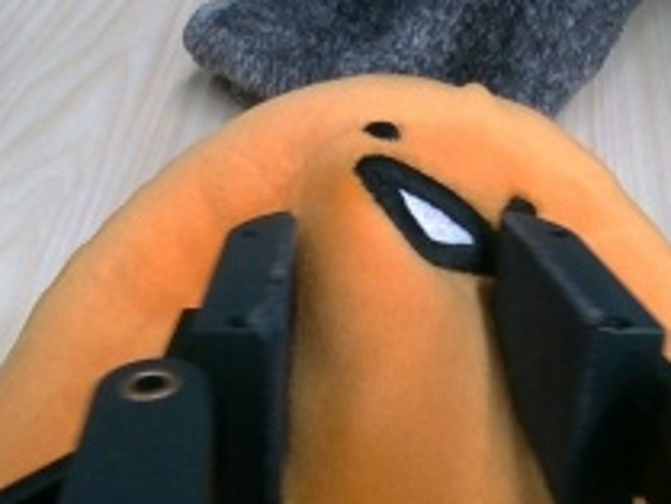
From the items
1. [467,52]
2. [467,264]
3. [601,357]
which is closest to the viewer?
[601,357]

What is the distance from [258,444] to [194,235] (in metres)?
0.04

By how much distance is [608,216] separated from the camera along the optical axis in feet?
0.35

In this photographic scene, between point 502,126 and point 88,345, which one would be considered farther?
point 502,126

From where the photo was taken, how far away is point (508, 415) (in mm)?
86

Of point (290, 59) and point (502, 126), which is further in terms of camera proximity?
point (290, 59)

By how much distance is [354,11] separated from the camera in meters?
0.26

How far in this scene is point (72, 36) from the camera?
0.29 meters

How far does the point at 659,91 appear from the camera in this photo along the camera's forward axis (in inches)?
10.52

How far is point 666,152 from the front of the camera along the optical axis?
246mm

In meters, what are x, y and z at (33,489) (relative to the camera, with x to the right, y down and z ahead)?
(-0.027, 0.022, 0.064)

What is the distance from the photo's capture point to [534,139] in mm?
115

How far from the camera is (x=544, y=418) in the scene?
0.260 ft

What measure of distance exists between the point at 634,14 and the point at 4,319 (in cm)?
27.7

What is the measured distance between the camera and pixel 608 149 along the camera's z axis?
247 millimetres

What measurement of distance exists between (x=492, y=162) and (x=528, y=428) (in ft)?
0.14

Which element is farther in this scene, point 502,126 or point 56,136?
point 56,136

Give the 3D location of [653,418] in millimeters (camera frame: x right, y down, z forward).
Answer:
(33, 17, 73)

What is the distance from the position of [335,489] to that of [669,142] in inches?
8.57

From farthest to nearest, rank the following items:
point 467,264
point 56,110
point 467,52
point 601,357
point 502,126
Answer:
point 56,110 → point 467,52 → point 502,126 → point 467,264 → point 601,357

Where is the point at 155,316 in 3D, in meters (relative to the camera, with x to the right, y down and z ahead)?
(-0.023, 0.008, 0.090)

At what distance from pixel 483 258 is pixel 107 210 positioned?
163 mm

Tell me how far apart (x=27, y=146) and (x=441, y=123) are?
0.18 metres
